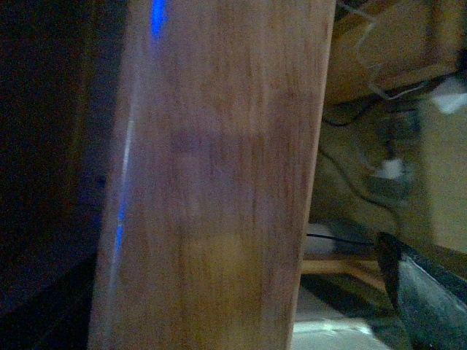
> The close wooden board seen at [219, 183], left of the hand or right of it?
left
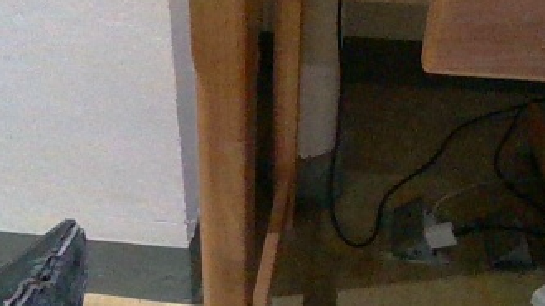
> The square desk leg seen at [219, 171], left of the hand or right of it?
left
